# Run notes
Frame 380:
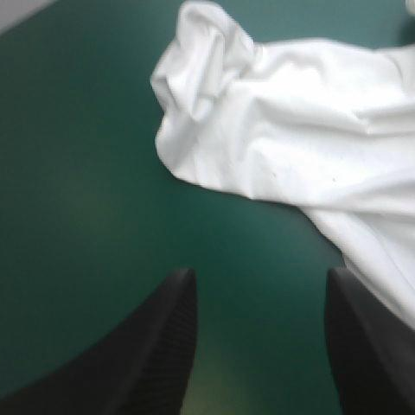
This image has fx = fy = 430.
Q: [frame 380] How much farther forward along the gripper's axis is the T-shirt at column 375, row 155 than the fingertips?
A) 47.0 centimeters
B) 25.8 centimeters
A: B
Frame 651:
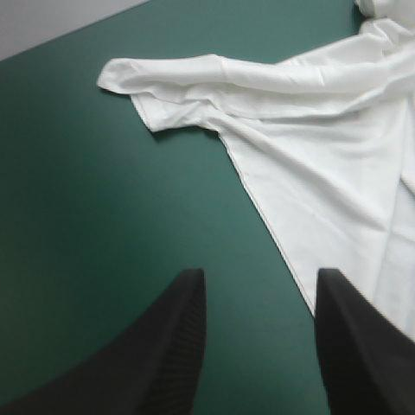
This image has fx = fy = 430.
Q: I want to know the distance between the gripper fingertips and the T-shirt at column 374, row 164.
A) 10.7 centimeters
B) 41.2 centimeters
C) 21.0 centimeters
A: B
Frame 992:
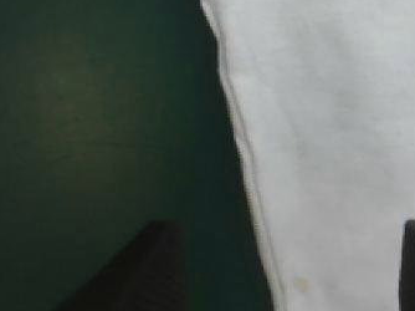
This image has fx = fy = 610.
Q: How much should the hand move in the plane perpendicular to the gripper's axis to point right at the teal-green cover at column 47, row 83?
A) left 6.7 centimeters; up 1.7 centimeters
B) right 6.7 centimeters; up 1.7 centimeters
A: A
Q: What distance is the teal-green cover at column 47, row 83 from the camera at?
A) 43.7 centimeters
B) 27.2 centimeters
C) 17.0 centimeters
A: C
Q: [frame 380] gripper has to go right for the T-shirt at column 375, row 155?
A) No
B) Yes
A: B
